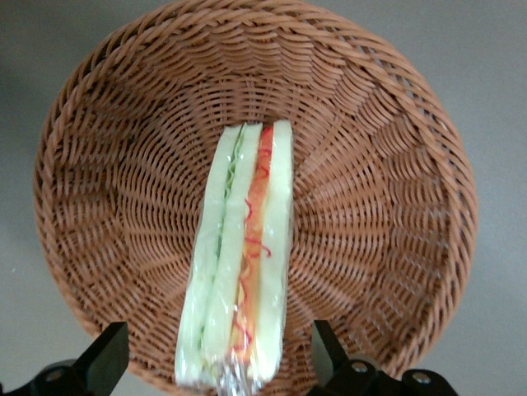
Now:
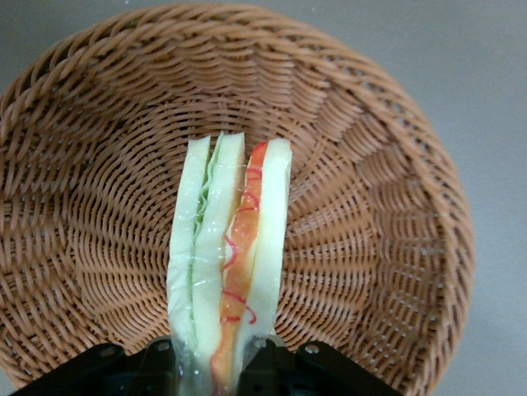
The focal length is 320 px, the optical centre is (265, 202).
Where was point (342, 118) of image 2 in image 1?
[358, 93]
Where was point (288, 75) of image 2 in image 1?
[308, 55]
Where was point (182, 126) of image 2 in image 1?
[215, 103]
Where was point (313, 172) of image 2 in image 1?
[331, 144]
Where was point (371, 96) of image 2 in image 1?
[382, 72]
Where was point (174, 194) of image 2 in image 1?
[208, 165]
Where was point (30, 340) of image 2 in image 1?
[90, 288]
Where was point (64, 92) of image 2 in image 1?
[117, 75]
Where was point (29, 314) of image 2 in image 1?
[88, 267]
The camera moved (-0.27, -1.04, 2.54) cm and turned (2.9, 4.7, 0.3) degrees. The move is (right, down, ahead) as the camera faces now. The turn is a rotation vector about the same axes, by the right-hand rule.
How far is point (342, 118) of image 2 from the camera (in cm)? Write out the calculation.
Match in image 1: (358, 93)
Lens distortion: small
With the camera's turn undone = (358, 93) rotated by (-2.9, -4.7, -0.3) degrees = (328, 112)
Shift in x = 328 - 342 = -14 px
Pixels from centre = 328 - 265 = 63 px
Depth = (focal length * move right - pixels from centre * move ahead) / shift = (320 * (-0.27) - 63 * 2.54) / (-14) = (-86.4 - 160.02) / (-14) = -246.42 / (-14) = 17.6 cm
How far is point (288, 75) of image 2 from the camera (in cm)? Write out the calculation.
Match in image 1: (308, 55)
Lens distortion: small
With the camera's turn undone = (308, 55) rotated by (-2.9, -4.7, -0.3) degrees = (280, 75)
Shift in x = 280 - 288 = -8 px, too small to triangulate
Depth: about 16.6 cm
